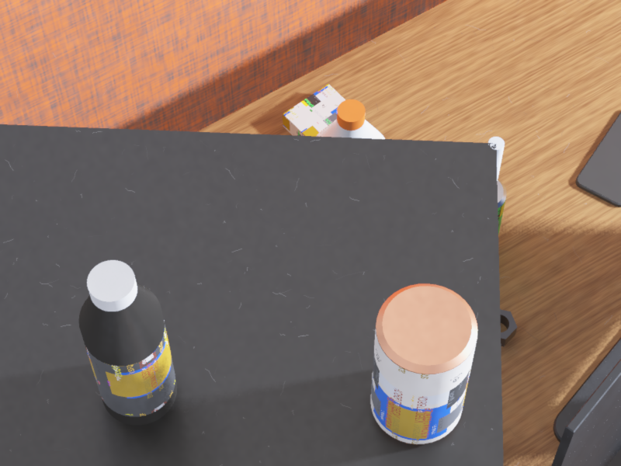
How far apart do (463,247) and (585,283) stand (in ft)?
2.28

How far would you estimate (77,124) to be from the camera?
6.579 feet

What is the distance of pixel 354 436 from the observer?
995 mm

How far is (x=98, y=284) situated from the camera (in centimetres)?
87.6

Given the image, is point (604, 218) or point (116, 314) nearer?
point (116, 314)

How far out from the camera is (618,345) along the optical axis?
167.7 centimetres

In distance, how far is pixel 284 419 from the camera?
1.00 meters

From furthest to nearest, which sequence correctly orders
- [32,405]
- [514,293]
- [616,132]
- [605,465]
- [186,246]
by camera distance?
[616,132]
[514,293]
[605,465]
[186,246]
[32,405]

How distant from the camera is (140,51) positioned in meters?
1.96

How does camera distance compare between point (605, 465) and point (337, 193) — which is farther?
point (605, 465)

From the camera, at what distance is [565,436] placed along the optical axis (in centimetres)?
112.3

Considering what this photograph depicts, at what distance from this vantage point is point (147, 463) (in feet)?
3.23

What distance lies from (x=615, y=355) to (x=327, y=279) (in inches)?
27.97

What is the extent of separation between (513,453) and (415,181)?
60.6cm

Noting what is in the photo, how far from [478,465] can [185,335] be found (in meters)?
0.24

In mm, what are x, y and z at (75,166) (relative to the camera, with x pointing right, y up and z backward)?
(-188, 53, -1118)

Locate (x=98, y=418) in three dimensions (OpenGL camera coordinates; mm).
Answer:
(-153, -133, -1004)
